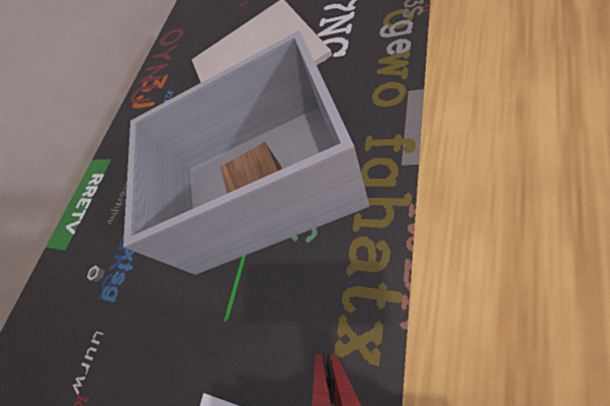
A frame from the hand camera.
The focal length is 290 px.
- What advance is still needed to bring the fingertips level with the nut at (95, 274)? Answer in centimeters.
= 9.9
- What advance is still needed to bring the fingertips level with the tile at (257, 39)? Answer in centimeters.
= 15.7
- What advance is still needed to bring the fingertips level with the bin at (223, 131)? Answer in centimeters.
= 9.3
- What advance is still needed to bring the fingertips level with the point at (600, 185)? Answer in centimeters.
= 2.2
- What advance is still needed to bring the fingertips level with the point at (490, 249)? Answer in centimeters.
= 2.4
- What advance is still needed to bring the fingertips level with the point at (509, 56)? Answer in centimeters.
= 6.8
